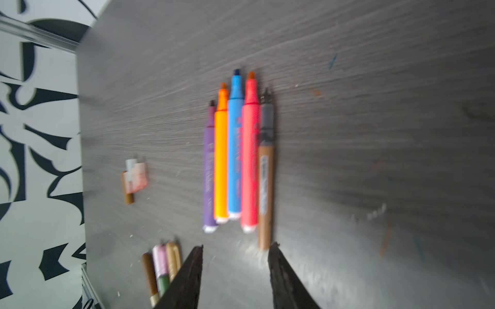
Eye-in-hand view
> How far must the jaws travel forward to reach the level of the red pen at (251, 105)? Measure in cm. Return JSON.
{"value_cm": 7.9}
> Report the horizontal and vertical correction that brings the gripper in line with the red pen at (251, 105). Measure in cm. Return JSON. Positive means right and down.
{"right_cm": 1.3, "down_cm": -5.8}
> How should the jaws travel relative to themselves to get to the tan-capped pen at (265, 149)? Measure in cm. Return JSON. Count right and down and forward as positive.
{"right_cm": 2.4, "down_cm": -3.0, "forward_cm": 6.1}
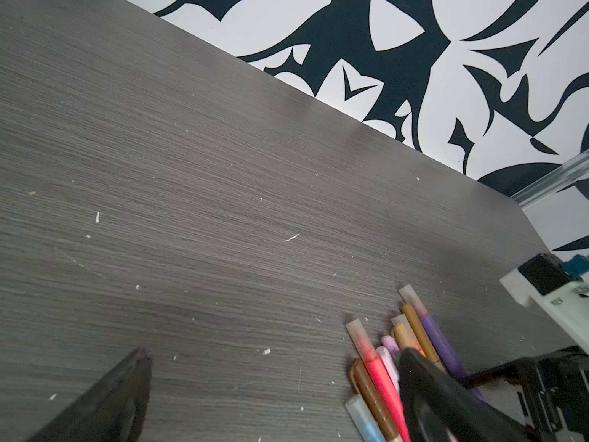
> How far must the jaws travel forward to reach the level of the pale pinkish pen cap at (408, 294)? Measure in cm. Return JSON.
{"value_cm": 17.8}
